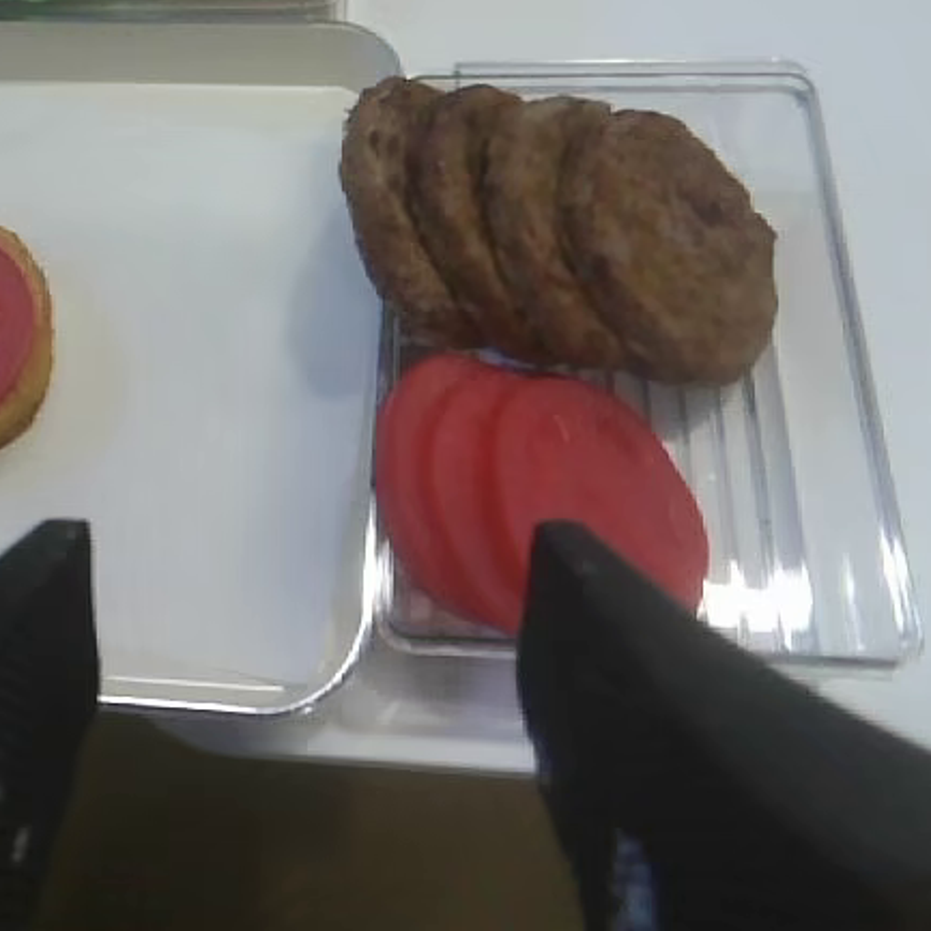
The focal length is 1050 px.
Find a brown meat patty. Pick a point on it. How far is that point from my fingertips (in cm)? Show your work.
Where the fingertips would meet: pixel (309, 597), depth ≈ 12.2 cm
Brown meat patty: pixel (667, 244), depth ≈ 31.6 cm
Ahead = object depth - fingertip depth = 31.6 - 12.2 = 19.4 cm
Right of the fingertips ≈ 10.7 cm
Down from the fingertips ≈ -6.7 cm
Total distance = √(ahead² + right² + down²) = √(19.4² + 10.7² + (-6.7)²) = 23.1 cm
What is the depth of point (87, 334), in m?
0.369
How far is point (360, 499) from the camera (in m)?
0.331
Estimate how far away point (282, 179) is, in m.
0.393
